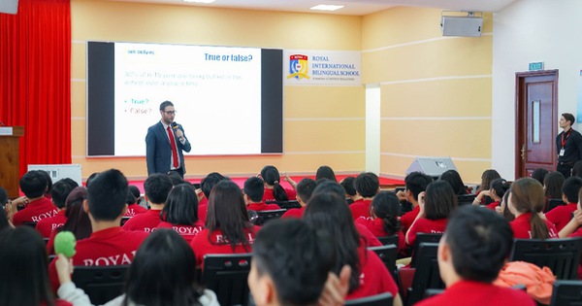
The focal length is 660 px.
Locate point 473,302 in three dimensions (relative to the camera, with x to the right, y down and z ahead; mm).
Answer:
(492, 402, 1785)

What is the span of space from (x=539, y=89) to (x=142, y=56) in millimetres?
7087

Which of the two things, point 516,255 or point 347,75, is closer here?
point 516,255

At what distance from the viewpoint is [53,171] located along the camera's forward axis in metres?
8.05

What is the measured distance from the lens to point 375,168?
48.3 ft

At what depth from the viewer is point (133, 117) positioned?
41.0 feet

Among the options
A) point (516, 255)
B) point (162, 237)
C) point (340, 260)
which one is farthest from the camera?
point (516, 255)

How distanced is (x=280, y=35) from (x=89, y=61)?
3.85 meters

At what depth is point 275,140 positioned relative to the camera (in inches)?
540

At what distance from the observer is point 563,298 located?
2449mm

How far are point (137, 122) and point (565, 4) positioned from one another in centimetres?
764

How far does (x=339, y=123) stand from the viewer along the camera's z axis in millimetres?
14367

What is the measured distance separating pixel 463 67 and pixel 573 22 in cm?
241

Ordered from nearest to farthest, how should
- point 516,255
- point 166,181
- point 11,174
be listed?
point 516,255 → point 166,181 → point 11,174

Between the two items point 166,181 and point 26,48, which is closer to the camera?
point 166,181

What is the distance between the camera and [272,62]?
13516 millimetres

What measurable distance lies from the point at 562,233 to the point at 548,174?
65.5 inches

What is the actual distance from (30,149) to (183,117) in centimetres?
284

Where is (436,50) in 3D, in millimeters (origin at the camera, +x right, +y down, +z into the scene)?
(2693, -1910, 12320)

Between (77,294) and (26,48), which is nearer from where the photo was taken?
(77,294)

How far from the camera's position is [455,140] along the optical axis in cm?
1211

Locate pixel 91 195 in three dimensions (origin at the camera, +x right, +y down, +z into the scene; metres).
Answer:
(-0.91, 0.20, 3.04)

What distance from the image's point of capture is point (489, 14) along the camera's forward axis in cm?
1140
